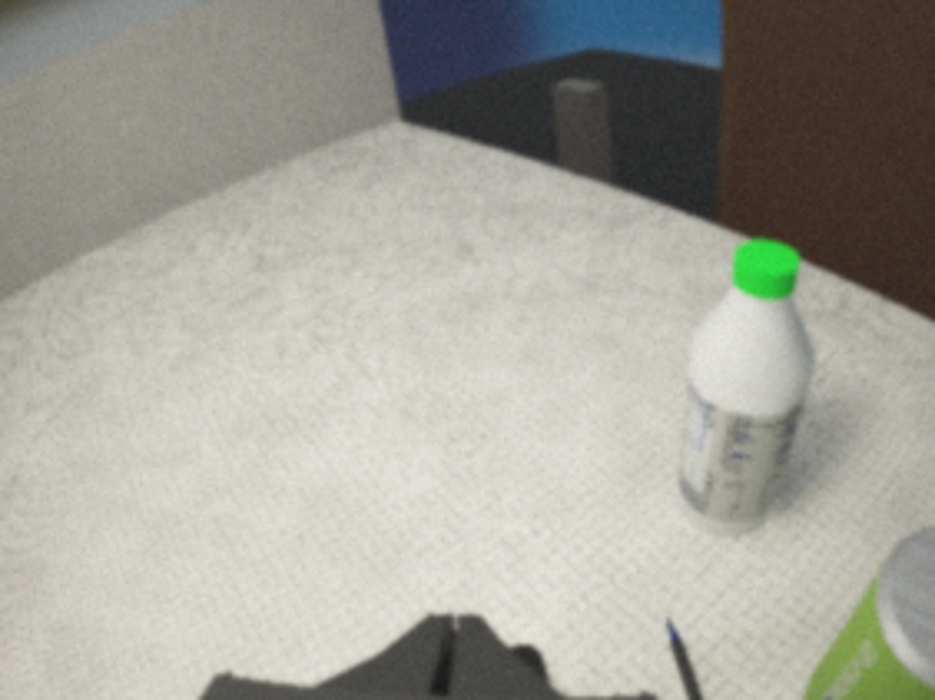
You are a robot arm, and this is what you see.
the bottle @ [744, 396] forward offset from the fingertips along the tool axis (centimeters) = 14.0
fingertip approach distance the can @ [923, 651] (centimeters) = 2.0
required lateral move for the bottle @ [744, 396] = right
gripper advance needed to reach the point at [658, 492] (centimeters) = 22.7
